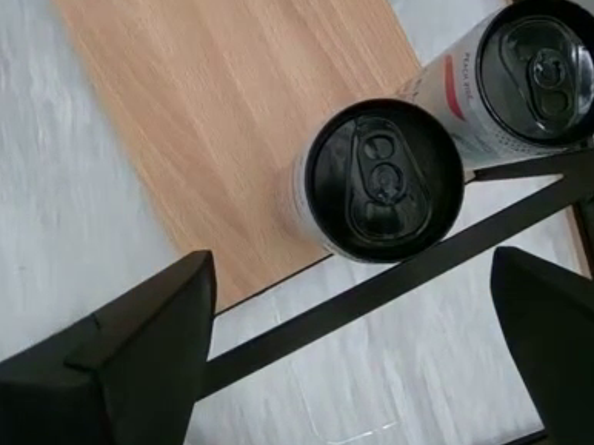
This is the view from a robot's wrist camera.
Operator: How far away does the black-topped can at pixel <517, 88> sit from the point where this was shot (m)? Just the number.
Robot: 0.174
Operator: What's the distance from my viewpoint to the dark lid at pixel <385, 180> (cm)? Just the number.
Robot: 16.5
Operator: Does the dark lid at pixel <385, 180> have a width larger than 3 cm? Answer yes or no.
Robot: yes
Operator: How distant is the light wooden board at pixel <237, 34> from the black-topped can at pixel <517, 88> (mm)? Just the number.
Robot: 196
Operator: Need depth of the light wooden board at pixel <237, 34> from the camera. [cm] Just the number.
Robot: 31.7
